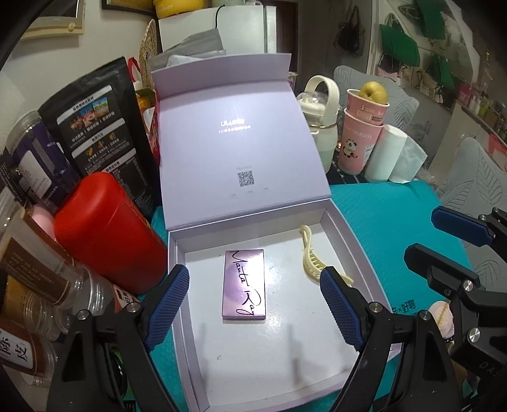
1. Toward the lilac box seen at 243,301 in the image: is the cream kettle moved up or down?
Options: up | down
down
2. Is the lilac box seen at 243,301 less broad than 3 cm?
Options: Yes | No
No
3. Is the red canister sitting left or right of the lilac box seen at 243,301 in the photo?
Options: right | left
left
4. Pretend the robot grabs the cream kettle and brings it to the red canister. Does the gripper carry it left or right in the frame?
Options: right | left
left
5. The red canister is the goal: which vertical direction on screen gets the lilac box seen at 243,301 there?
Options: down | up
up
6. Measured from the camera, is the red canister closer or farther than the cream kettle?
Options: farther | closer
closer
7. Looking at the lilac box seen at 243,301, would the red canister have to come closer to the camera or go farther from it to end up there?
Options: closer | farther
farther
